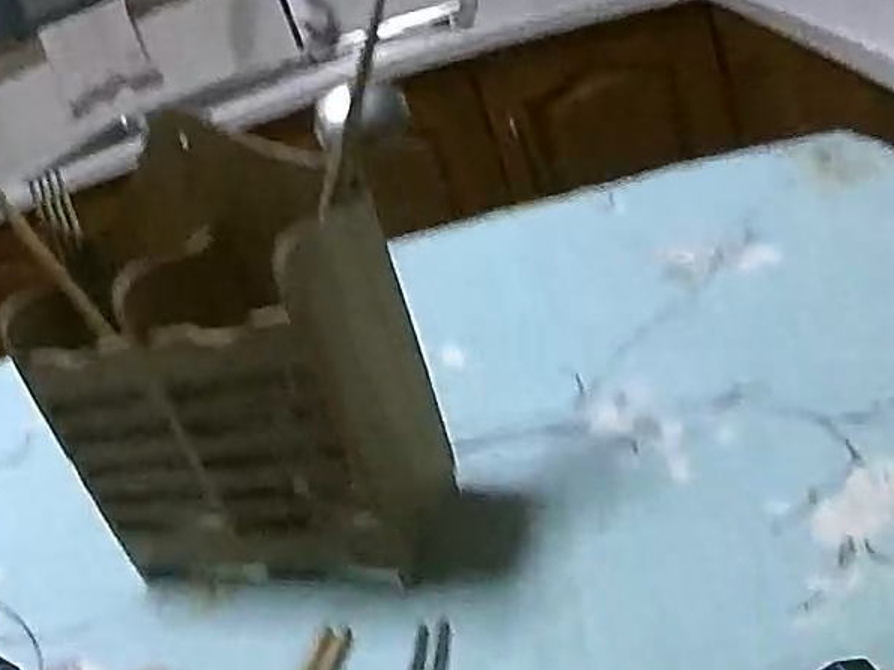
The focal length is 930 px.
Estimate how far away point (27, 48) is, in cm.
185.9
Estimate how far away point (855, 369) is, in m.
0.362
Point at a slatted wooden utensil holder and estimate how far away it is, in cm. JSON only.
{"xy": [252, 411], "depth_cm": 32.3}
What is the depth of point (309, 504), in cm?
34.0
